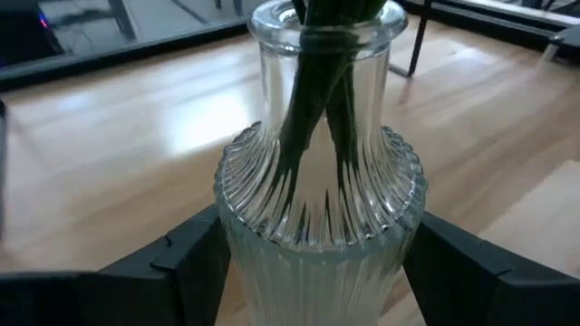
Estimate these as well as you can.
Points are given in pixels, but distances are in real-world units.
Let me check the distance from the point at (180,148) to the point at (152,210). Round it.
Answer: Approx. 7 cm.
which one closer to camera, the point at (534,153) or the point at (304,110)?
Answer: The point at (304,110).
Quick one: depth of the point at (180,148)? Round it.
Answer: Approx. 25 cm.
